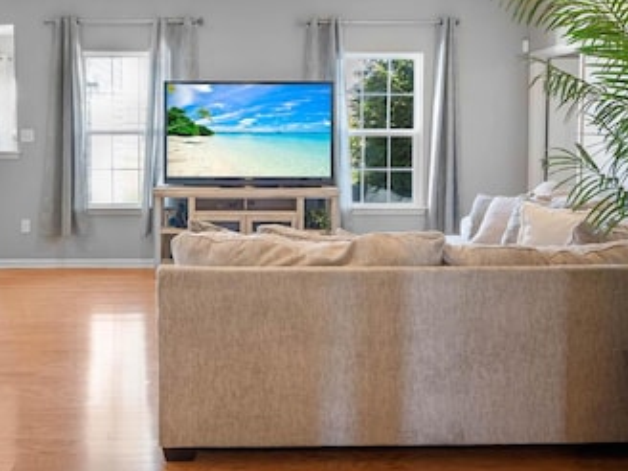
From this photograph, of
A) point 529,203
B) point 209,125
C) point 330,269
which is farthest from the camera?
point 209,125

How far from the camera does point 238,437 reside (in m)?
2.73

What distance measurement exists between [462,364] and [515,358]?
189 mm

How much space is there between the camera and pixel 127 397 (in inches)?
133

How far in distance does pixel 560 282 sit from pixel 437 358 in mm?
503

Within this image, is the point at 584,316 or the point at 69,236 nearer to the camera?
the point at 584,316

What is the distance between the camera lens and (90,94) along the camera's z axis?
661 centimetres

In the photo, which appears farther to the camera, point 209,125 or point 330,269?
point 209,125

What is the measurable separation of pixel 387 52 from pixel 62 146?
9.68 feet

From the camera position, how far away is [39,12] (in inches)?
248

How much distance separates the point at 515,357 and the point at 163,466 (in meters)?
1.29

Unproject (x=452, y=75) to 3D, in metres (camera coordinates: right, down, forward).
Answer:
(1.19, -1.39, 6.75)

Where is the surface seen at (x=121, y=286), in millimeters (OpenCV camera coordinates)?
(-1463, 386, 5772)

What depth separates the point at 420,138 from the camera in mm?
6978

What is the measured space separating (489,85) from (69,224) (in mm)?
3862

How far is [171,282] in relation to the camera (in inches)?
104

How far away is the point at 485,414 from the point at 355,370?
1.60 feet

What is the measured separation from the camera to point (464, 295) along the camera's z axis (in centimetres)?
278

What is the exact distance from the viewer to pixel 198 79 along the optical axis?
21.4 feet

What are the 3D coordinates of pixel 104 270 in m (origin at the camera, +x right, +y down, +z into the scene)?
(-1.78, 0.30, 6.44)

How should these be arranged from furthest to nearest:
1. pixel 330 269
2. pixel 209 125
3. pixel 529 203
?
pixel 209 125, pixel 529 203, pixel 330 269

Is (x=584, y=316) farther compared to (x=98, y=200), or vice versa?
(x=98, y=200)

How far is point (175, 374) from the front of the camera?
2667 millimetres
